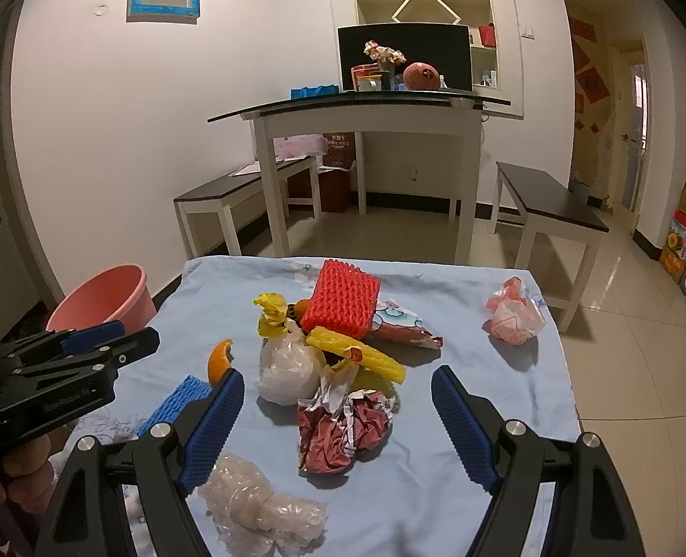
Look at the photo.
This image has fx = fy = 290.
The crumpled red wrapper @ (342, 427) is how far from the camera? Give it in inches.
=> That's 7.2 in.
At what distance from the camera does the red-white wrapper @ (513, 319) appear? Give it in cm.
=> Somewhere near 24.2 cm.
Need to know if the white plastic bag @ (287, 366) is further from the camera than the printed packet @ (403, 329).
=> No.
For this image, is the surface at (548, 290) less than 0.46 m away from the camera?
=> No.
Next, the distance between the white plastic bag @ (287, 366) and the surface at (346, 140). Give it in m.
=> That's roughly 1.735 m.
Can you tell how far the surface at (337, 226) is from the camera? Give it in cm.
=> Approximately 175.2 cm.
